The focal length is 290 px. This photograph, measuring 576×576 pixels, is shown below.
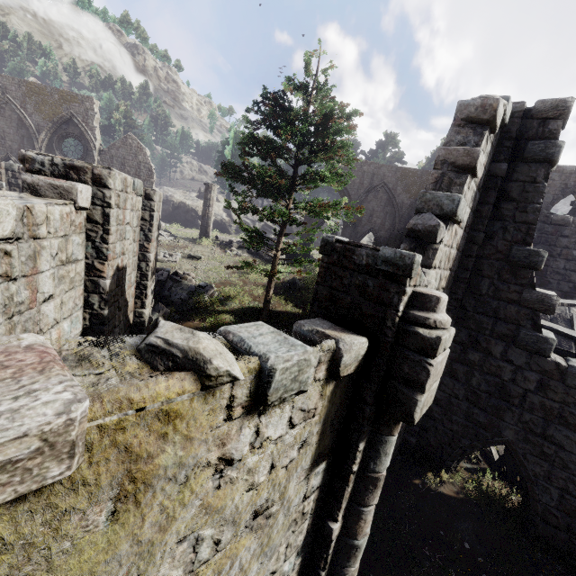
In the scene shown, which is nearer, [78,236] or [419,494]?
[78,236]

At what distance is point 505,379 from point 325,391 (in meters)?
6.37

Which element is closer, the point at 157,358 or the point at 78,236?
the point at 157,358

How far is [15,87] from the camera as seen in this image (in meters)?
20.4

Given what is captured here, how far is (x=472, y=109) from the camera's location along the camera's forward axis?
5.68 m

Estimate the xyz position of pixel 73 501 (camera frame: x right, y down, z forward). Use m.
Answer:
(-1.08, 1.08, 1.45)

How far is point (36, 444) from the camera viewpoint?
1.17m

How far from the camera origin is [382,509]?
6906 mm

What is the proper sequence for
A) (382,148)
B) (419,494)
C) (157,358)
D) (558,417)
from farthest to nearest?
(382,148) → (419,494) → (558,417) → (157,358)

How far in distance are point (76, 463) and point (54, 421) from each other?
288mm

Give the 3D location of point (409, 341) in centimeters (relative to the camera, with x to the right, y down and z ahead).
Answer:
(153, 67, 362)

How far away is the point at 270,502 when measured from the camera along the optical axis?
310 cm

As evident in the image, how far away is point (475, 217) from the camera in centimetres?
725

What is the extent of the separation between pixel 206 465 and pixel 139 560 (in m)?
0.65

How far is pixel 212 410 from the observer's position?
202cm

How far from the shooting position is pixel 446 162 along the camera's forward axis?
5.68m

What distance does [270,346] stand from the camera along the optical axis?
2508 mm

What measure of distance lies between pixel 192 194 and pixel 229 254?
2093cm

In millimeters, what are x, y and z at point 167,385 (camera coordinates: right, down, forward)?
(-716, 582, 1716)

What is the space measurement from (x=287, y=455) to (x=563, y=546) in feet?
27.5

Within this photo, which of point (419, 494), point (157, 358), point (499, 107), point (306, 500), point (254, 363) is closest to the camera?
point (157, 358)

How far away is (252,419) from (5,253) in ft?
11.1

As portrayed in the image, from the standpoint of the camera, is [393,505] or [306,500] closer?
[306,500]
